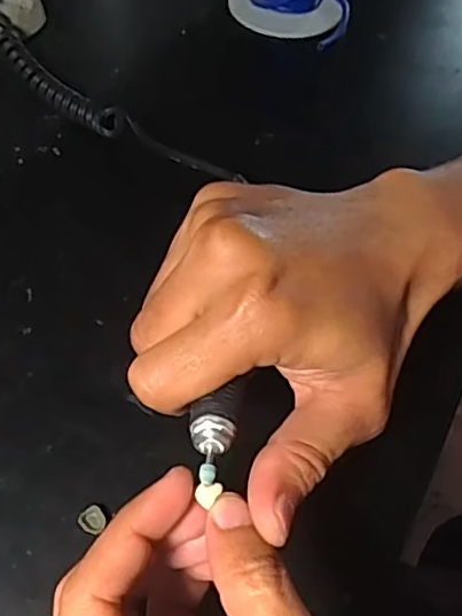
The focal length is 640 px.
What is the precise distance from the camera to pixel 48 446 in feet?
0.90

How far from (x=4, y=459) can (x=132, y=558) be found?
115 millimetres

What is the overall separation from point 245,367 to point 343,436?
0.132 feet

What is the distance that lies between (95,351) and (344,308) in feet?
0.46

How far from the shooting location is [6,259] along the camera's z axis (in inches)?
13.24

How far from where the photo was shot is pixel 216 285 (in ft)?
0.70

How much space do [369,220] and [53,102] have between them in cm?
24.9

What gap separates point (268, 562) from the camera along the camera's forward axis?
0.588 feet

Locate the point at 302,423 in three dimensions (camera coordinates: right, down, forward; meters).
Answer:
(0.023, 0.039, 0.212)

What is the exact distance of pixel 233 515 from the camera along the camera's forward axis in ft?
0.63

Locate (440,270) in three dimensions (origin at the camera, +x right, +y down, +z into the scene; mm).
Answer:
(80, -14, 251)

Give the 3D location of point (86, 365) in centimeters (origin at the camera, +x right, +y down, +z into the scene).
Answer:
(-7.0, 2.8, 30.4)

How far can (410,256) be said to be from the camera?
0.24m

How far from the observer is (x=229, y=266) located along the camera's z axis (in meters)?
0.21

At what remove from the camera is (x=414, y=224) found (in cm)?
25.1

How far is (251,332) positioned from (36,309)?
0.512ft

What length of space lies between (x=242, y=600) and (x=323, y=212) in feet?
0.46

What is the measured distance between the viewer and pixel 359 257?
0.23 m
